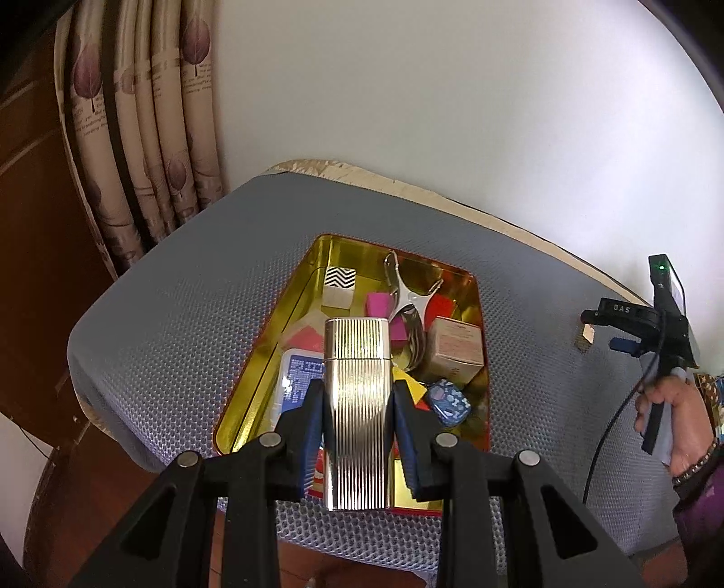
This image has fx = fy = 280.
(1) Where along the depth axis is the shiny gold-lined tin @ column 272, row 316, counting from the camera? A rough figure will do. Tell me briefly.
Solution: It's roughly 25 centimeters from the lens.
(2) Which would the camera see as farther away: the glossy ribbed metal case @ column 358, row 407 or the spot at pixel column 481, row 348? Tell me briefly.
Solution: That would be the spot at pixel column 481, row 348.
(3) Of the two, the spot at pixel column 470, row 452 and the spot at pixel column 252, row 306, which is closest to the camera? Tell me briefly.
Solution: That would be the spot at pixel column 470, row 452.
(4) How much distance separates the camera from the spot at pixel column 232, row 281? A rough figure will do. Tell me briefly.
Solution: Roughly 31 centimeters from the viewpoint.
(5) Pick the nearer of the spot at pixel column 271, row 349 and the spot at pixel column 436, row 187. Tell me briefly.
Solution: The spot at pixel column 271, row 349.
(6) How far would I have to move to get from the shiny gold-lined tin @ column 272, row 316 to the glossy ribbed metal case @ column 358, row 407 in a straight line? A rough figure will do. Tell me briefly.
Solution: Roughly 17 centimeters.
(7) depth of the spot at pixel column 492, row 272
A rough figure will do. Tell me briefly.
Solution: 39 centimeters or so.
